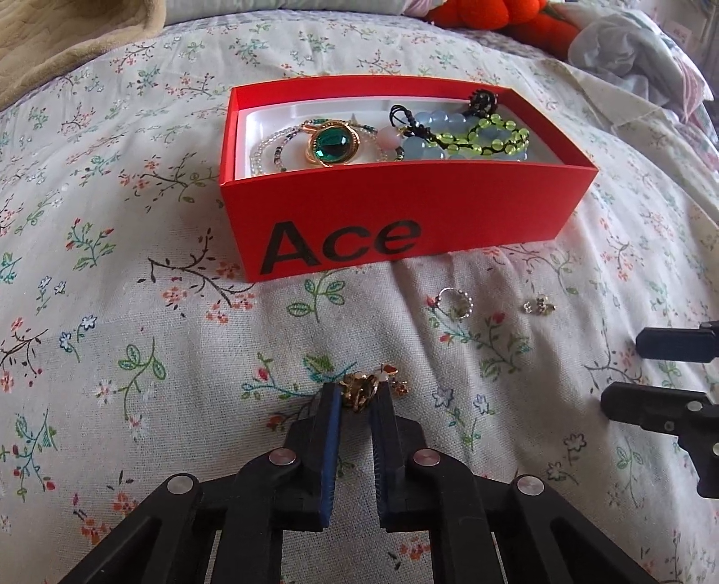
**As seen in the photo, which lies farther from the camera: the flowered bedspread at (x=135, y=315) or the small stud at (x=538, y=307)?**
The small stud

**Where along the depth axis is the gold earring at (x=360, y=391), counting from the camera? (in mm)**
About 120 mm

**Give me the direct distance from the surface at (x=114, y=165) to the green-stoned brooch at (x=330, y=145). (in mm)**
About 174 mm

